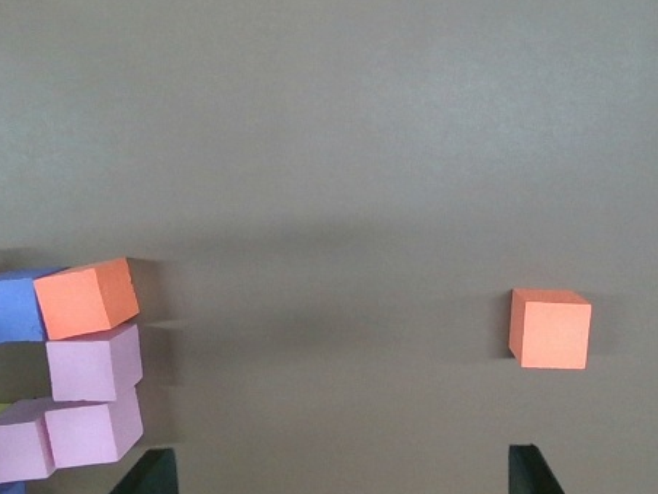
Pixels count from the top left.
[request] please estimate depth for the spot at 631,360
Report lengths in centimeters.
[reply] 54.5
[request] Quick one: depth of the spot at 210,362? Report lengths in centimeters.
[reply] 59.9
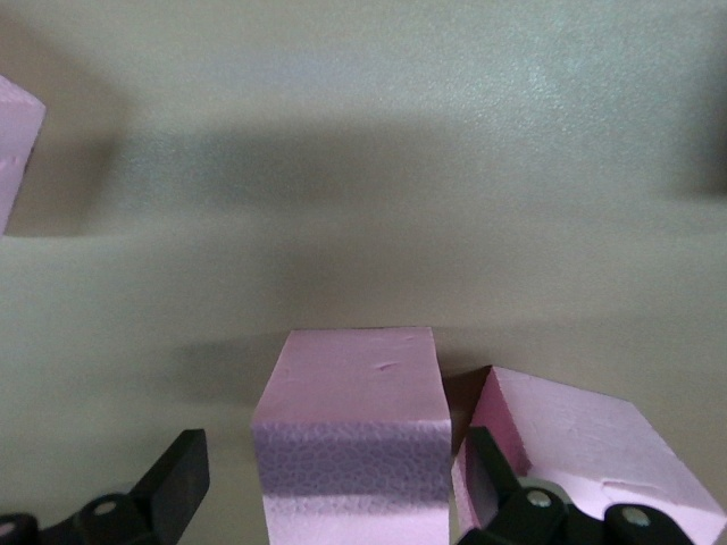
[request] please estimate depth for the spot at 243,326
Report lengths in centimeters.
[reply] 19.1
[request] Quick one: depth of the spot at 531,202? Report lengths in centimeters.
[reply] 16.4
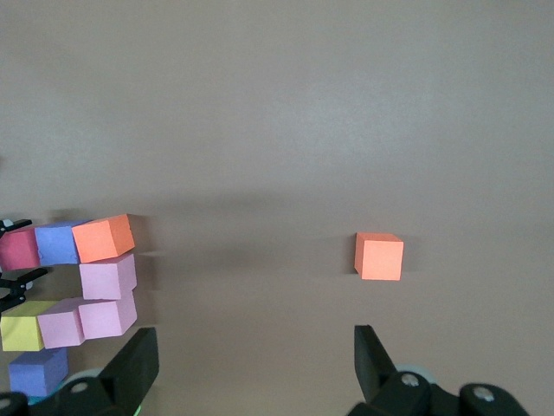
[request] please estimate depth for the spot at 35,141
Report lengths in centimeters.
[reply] 55.7
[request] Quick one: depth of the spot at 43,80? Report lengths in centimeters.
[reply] 54.2
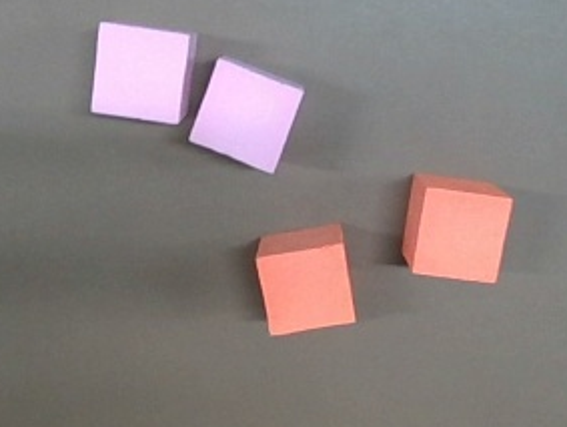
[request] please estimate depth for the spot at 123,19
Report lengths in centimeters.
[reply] 56.2
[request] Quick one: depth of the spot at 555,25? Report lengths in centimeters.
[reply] 55.6
